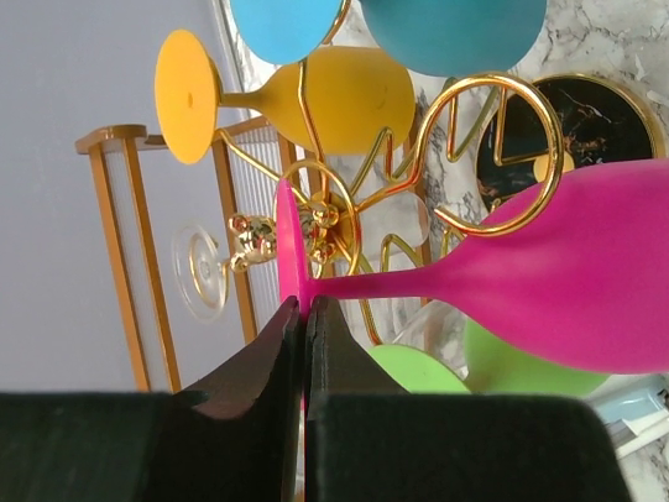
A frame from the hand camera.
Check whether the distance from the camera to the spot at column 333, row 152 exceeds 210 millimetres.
Yes

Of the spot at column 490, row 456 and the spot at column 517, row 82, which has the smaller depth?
The spot at column 490, row 456

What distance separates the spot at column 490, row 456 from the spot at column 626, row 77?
437 millimetres

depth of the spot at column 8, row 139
592 millimetres

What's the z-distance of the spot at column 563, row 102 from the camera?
397 millimetres

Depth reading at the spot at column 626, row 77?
378 millimetres

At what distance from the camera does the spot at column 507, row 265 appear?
155 millimetres

